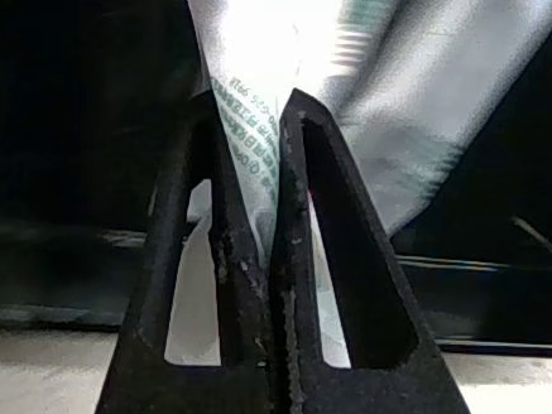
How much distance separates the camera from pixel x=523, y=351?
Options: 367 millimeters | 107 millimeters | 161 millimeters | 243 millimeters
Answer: 243 millimeters
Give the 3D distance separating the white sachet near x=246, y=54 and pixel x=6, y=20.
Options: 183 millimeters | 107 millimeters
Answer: 107 millimeters
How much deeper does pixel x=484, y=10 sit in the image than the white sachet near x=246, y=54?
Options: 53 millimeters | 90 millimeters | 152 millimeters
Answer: 90 millimeters
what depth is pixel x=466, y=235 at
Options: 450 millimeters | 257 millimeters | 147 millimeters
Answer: 257 millimeters
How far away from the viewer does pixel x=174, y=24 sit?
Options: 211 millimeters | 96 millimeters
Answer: 211 millimeters
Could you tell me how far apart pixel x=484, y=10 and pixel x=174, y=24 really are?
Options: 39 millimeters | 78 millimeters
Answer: 78 millimeters
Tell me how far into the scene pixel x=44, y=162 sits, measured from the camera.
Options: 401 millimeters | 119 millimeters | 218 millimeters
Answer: 218 millimeters
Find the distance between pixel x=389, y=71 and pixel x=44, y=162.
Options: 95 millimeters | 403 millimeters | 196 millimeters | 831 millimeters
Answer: 95 millimeters
